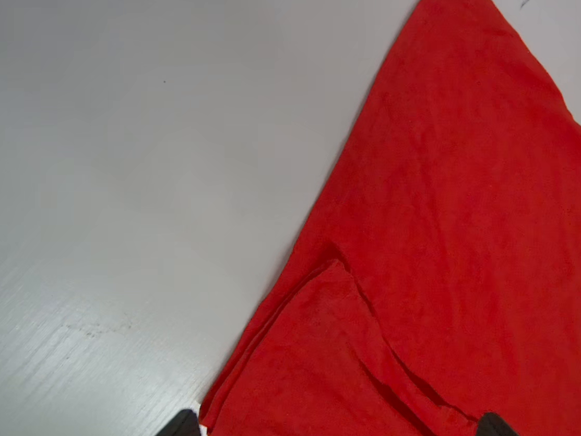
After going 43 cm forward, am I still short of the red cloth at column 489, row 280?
Nope
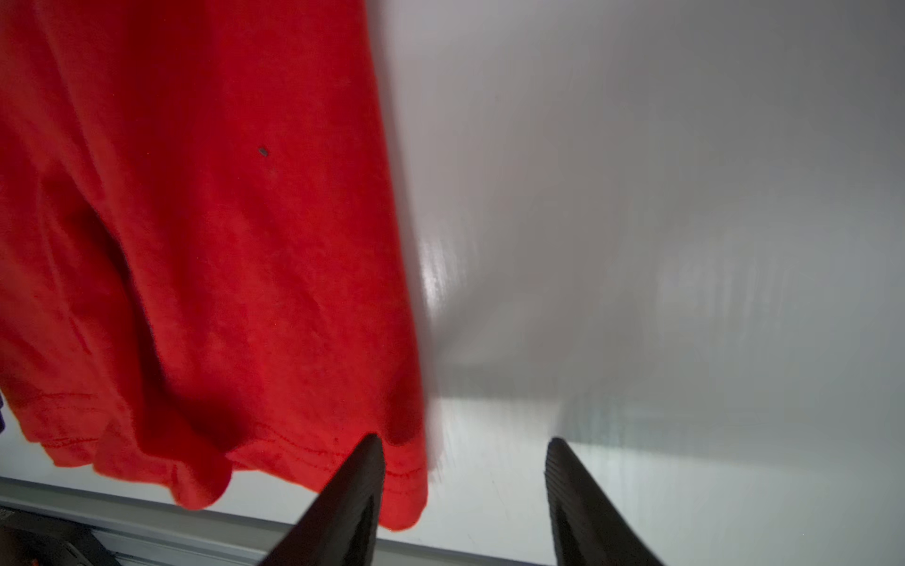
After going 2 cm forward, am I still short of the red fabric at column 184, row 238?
Yep
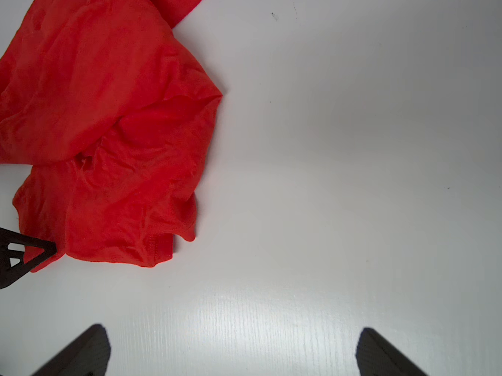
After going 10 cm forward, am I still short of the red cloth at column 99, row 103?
Yep
